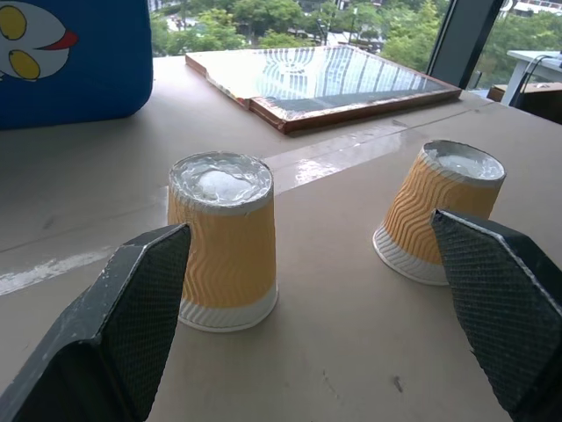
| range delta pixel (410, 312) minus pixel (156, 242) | 14 centimeters. |
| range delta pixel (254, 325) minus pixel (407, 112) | -34 centimeters. |
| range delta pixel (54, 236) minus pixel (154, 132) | -15 centimeters. |
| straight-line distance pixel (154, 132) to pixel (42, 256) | 21 centimeters. |
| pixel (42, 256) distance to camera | 23 centimeters. |
